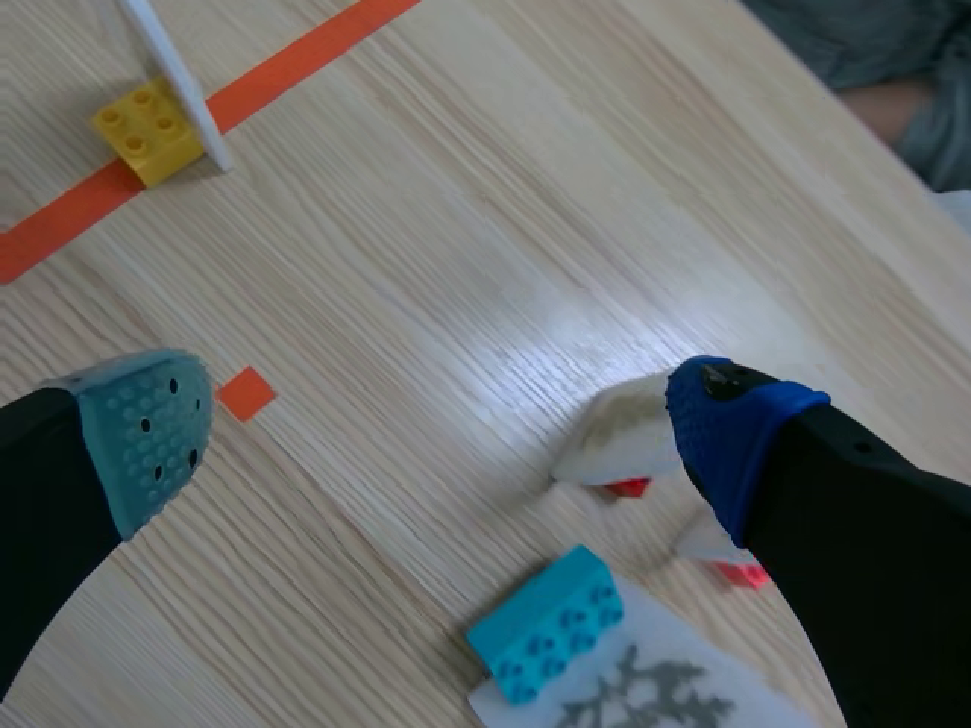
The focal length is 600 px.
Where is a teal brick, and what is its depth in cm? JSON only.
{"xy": [548, 621], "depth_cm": 24.3}
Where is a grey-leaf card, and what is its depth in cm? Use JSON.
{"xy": [647, 698], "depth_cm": 23.2}
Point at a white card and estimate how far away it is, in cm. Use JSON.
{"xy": [618, 439], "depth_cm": 25.0}
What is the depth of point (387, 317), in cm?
29.4
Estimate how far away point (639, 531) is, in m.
0.298
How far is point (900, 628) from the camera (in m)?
0.067
